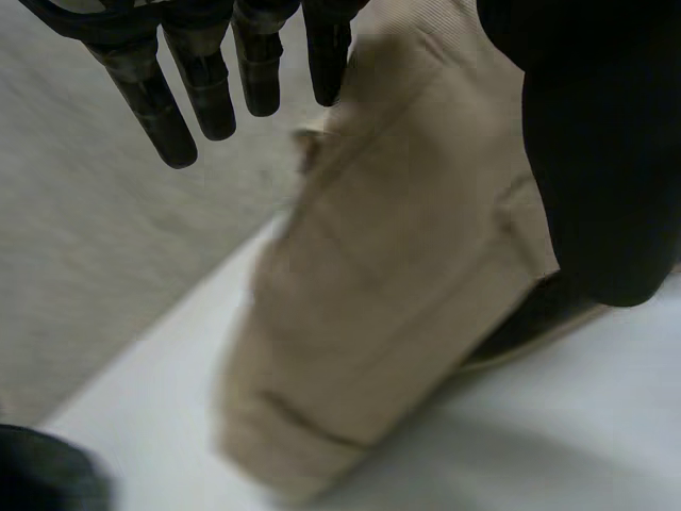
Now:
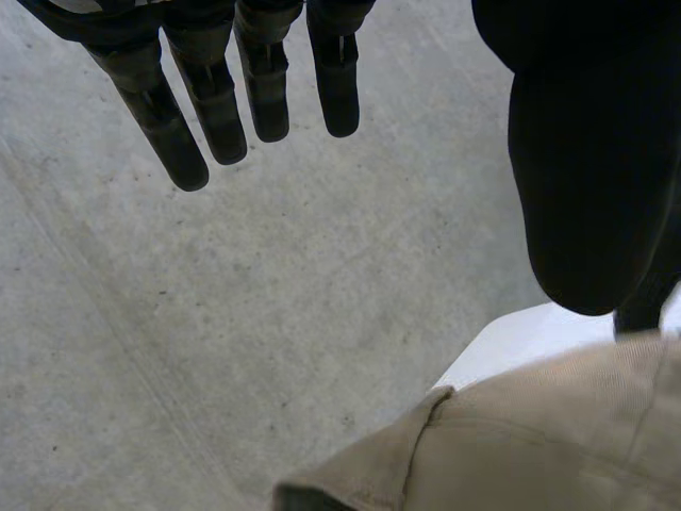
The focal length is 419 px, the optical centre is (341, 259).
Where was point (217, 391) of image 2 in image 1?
[122, 133]
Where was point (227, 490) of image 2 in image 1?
[144, 225]
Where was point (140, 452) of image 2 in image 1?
[46, 185]
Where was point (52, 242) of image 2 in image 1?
out of view
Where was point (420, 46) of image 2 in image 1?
out of view
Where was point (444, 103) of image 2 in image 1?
out of view
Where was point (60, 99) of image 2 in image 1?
out of view
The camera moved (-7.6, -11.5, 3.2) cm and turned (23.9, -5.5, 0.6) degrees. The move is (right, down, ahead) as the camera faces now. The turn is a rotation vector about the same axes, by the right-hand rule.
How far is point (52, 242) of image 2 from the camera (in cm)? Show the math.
In image 1: out of view, so can't triangulate
Depth: about 59.6 cm
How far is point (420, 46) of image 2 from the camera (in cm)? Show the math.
In image 1: out of view, so can't triangulate
Depth: about 121.1 cm
